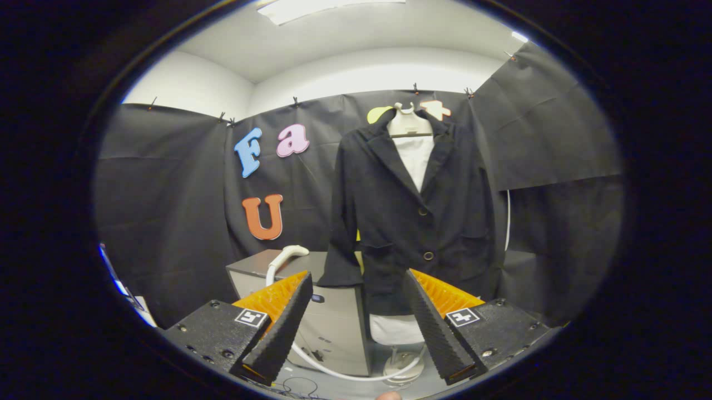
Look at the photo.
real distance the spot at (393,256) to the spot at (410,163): 266 mm.
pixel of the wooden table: Not found.
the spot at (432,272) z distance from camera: 371 mm.
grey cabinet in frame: Y.
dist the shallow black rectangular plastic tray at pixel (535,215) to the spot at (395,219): Can't see any shallow black rectangular plastic tray.
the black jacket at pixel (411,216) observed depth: 399 mm.
